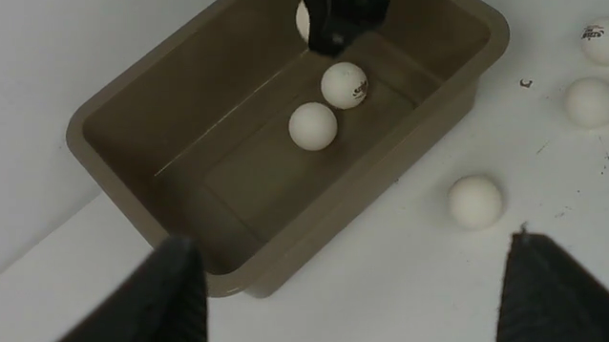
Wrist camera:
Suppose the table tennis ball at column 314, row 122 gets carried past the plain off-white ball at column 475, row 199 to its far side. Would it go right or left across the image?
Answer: right
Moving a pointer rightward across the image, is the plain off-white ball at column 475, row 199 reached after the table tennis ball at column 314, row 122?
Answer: yes
